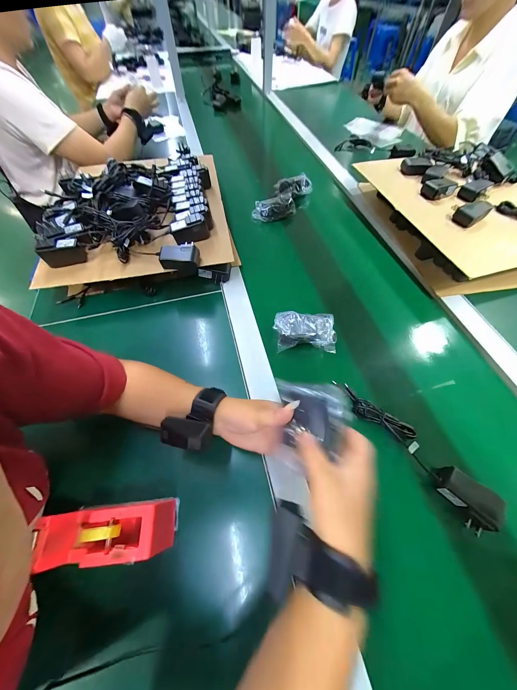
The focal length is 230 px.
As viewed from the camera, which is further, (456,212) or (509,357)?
(456,212)

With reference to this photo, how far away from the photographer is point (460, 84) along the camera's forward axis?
0.720 metres

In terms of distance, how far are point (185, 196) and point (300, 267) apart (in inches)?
15.97

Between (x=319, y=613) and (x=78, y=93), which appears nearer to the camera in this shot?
(x=319, y=613)

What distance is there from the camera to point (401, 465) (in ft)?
1.245

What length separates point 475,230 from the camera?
20.02 inches

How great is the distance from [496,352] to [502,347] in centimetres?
1.2

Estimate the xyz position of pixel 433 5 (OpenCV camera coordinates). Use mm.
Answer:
(1123, -2175, 1506)

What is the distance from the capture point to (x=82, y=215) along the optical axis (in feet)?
1.538

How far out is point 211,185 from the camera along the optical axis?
0.626 m

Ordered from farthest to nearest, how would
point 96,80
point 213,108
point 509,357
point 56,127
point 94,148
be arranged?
point 96,80
point 213,108
point 94,148
point 56,127
point 509,357

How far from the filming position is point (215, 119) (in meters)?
1.272

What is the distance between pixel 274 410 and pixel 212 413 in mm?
84

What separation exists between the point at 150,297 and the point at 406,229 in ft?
2.185

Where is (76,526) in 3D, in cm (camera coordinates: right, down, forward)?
(-19.8, 19.8, 25.6)

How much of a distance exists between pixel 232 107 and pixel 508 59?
1062 millimetres

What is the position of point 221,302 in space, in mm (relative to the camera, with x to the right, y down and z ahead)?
(-83, -96, 527)

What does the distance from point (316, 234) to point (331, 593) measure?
0.742 m

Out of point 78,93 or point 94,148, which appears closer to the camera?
point 94,148

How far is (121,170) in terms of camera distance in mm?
509

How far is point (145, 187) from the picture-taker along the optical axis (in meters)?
0.526

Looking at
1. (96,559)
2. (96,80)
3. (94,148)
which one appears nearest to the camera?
(96,559)

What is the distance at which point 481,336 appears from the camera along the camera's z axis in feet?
1.509
